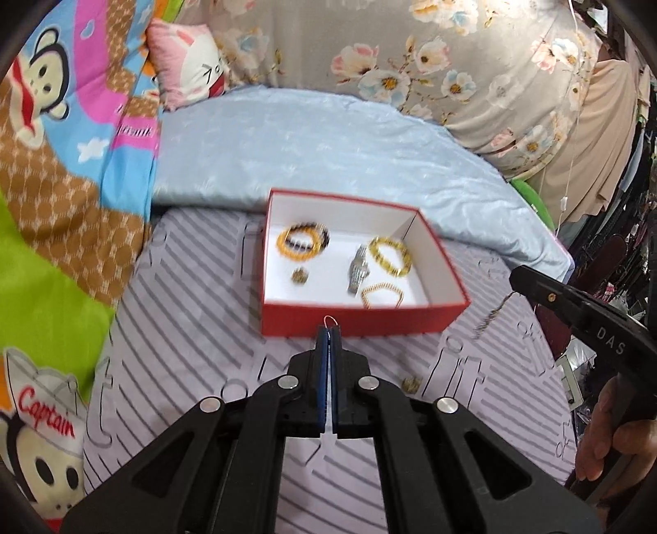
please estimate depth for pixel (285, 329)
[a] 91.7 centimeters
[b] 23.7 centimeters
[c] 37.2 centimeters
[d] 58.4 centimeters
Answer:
b
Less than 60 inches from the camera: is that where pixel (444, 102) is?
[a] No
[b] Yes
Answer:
b
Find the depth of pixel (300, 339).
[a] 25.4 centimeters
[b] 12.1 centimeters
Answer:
a
